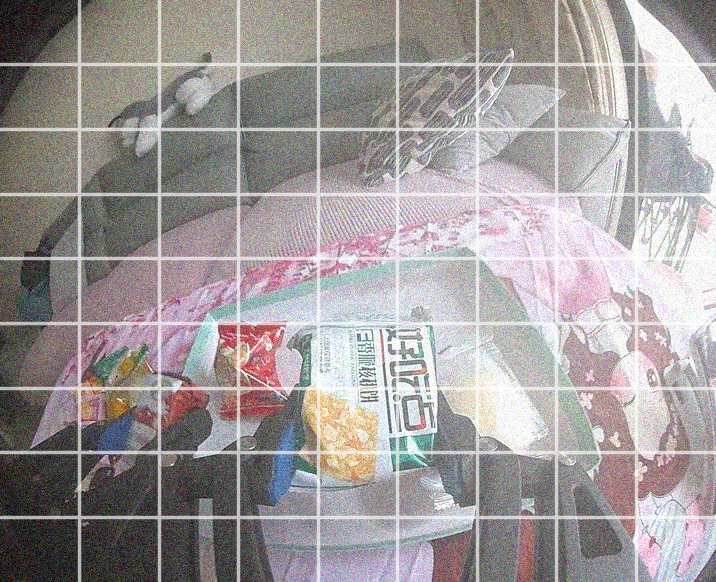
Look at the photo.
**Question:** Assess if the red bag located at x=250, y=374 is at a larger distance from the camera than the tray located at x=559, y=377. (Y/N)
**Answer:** Y

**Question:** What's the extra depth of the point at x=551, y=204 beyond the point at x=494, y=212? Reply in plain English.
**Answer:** Depth-wise, the point at x=551, y=204 exceeds the point at x=494, y=212 by 0.056 m.

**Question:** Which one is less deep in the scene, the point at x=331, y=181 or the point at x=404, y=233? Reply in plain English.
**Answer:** Weighing the point at x=331, y=181 against the point at x=404, y=233 for camera distance, the nearer is the point at x=404, y=233.

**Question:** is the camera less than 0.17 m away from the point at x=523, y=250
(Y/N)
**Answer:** N

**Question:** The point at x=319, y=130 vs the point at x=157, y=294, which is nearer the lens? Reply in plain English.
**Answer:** Between the point at x=319, y=130 and the point at x=157, y=294, the one that comes first in depth is the point at x=157, y=294.

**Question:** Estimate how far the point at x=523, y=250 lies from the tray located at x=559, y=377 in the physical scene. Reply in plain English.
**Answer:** distance from the tray located at x=559, y=377 to the point at x=523, y=250 is roughly 0.198 m

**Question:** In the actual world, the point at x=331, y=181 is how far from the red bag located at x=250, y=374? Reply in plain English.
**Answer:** The 3D distance between the point at x=331, y=181 and the red bag located at x=250, y=374 comes to 0.536 m.

